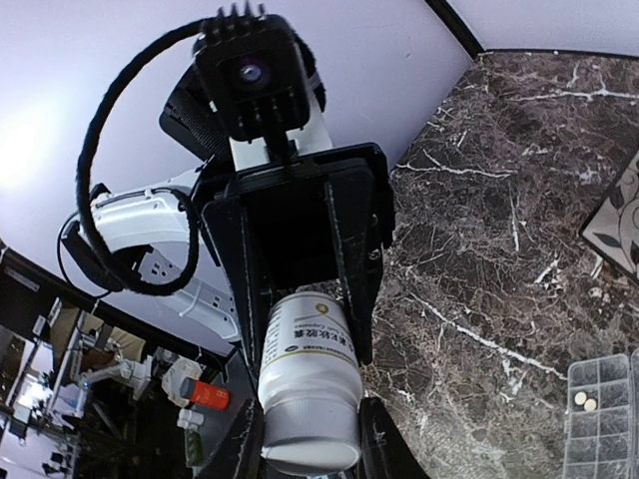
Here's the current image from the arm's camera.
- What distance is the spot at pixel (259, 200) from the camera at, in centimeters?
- approximately 15.5 cm
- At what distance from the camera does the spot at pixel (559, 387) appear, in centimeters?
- approximately 26.3 cm
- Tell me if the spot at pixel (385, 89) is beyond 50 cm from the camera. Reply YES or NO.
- YES
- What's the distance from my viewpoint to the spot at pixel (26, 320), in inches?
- approximately 25.7 in
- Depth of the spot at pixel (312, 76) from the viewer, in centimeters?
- approximately 13.9 cm
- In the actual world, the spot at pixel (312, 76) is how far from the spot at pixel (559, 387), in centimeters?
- approximately 36.0 cm
